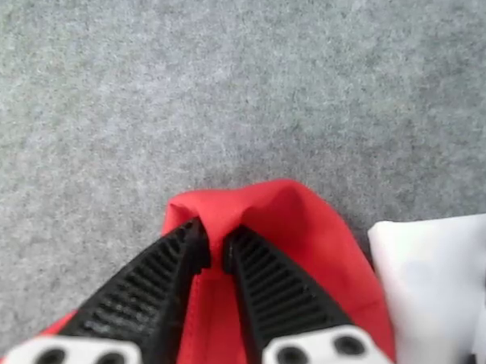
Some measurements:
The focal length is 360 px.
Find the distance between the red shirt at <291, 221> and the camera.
~129 millimetres
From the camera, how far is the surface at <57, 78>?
~166 millimetres
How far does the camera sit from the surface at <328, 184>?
~143 millimetres
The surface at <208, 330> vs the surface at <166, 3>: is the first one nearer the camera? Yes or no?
yes
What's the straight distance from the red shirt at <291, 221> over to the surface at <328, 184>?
~25 millimetres
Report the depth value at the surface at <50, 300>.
~153 millimetres
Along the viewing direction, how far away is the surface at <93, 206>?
~156 millimetres
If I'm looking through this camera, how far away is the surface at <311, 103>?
~148 millimetres
